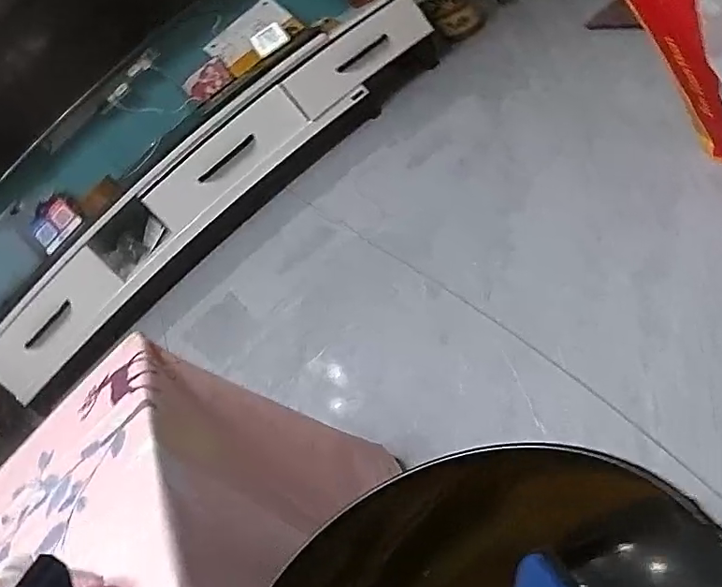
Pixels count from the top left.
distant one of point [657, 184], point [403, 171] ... point [403, 171]
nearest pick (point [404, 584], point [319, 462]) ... point [404, 584]
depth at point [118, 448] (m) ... 0.431
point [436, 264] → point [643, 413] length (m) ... 0.562
